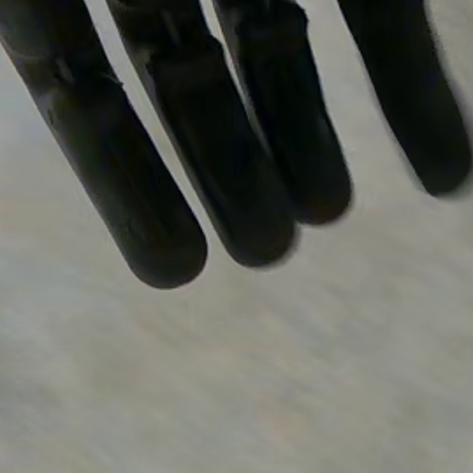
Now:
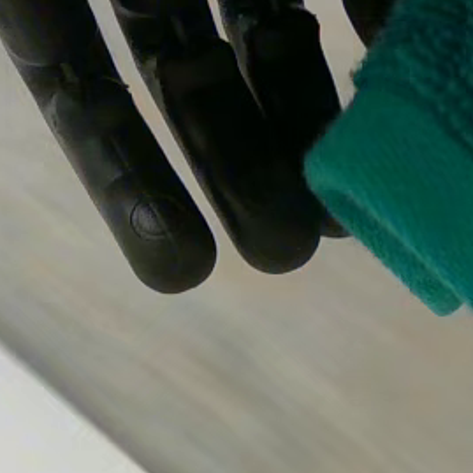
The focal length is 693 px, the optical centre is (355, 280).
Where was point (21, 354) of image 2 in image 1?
out of view
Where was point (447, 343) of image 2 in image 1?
[119, 291]
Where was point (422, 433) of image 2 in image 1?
[70, 365]
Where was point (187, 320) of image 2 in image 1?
out of view
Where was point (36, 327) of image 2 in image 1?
out of view
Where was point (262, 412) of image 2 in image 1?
out of view
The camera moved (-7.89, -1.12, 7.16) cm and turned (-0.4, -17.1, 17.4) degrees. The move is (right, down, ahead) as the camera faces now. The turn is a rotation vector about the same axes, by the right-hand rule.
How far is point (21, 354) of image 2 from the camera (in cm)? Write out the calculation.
In image 1: out of view, so can't triangulate
Depth ≈ 55.6 cm
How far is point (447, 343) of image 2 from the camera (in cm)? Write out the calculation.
In image 1: (119, 291)
Lens distortion: small
Corrected for the turn = (119, 291) rotated by (0.4, 17.1, -17.4) degrees = (344, 322)
Shift in x = 344 - 447 = -103 px
Pixels from centre = 344 - 355 = -11 px
Depth = (focal length × move right - pixels from centre × move ahead) / shift = (693 × (-7.89) - (-11) × 7.16) / (-103) = (-5467.77 - (-78.76)) / (-103) = -5389.01 / (-103) = 52.3 cm
